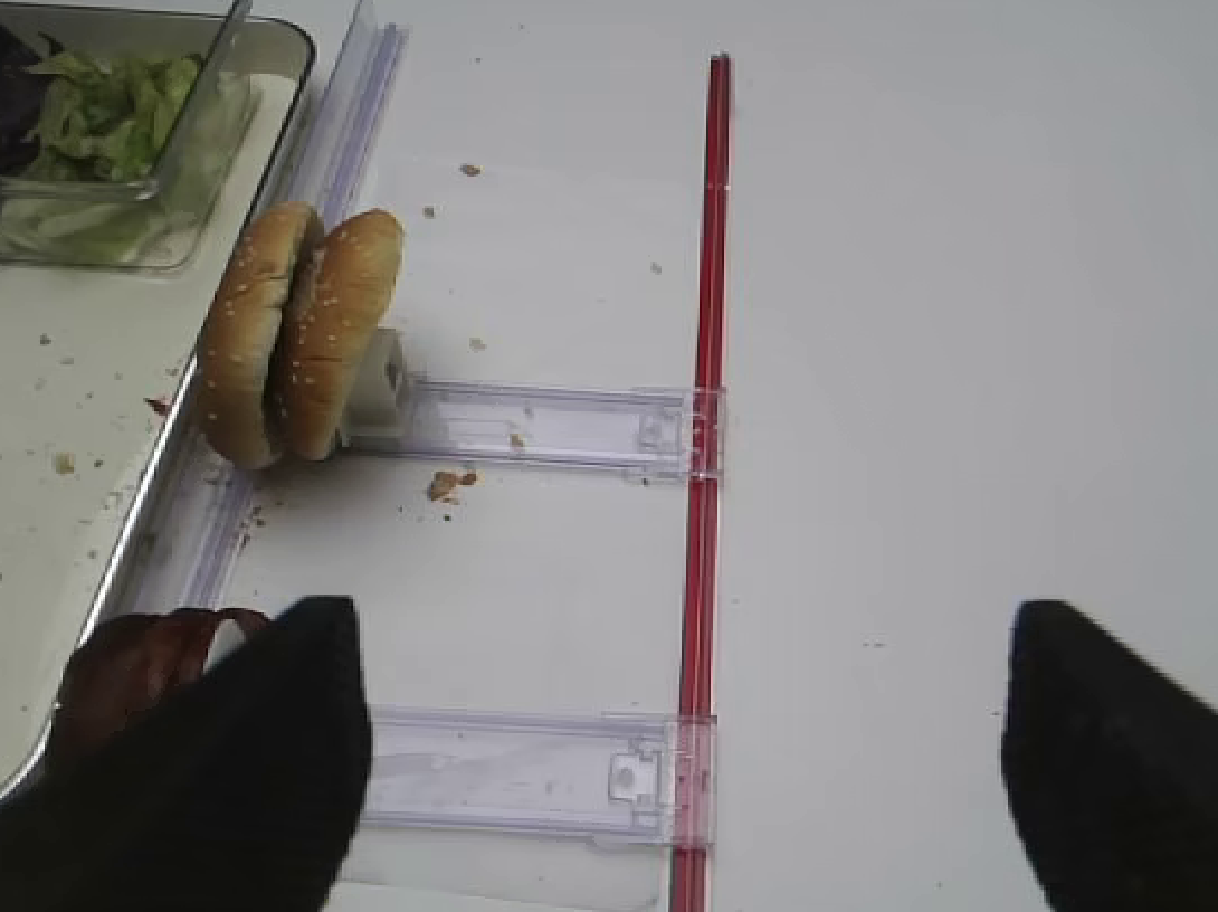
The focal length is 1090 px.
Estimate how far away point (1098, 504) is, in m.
0.404
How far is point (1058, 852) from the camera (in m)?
0.105
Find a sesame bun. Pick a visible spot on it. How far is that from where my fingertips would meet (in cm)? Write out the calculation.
Where the fingertips would meet: at (685, 683), depth: about 11.9 cm
Sesame bun: at (246, 314), depth: about 32.9 cm
Forward = object depth - fingertip depth = 32.9 - 11.9 = 21.0 cm
Right of the fingertips: about -13.2 cm
Down from the fingertips: about -5.3 cm
Distance = sqrt(forward^2 + right^2 + down^2) = sqrt(21.0^2 + (-13.2)^2 + (-5.3)^2) = 25.4 cm
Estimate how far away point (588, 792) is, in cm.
33.3
